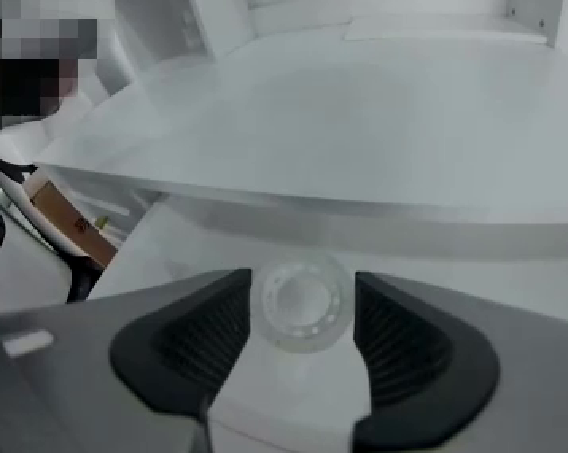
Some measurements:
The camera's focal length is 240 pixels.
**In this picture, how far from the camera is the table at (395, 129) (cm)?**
The table at (395, 129) sits about 17.2 cm away.

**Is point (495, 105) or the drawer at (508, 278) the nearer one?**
Point (495, 105) is closest.

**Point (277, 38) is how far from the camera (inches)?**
It's roughly 18.7 in from the lens.

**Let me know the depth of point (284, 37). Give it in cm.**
Looks like 47.4 cm.

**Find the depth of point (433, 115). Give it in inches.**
Somewhere near 6.7 in.

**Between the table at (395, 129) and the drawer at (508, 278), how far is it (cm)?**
Approximately 21.0 cm.

